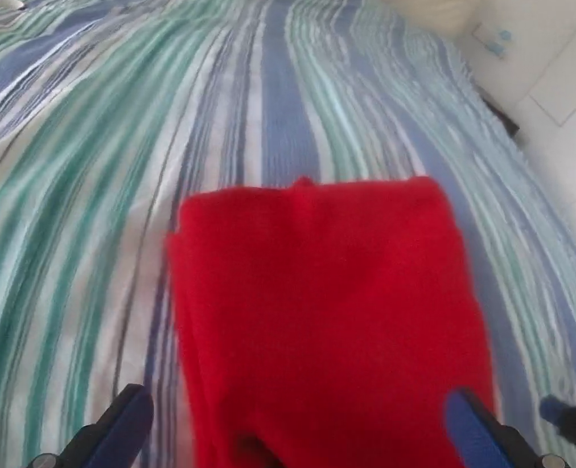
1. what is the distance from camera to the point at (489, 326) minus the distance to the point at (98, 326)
about 113mm
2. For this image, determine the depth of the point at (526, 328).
about 283mm
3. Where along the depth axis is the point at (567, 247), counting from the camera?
about 498mm
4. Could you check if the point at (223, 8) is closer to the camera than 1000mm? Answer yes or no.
yes
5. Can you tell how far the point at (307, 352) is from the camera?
about 157mm
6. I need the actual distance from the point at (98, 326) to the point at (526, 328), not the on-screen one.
about 359mm
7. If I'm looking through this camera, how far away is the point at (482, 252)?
about 329mm
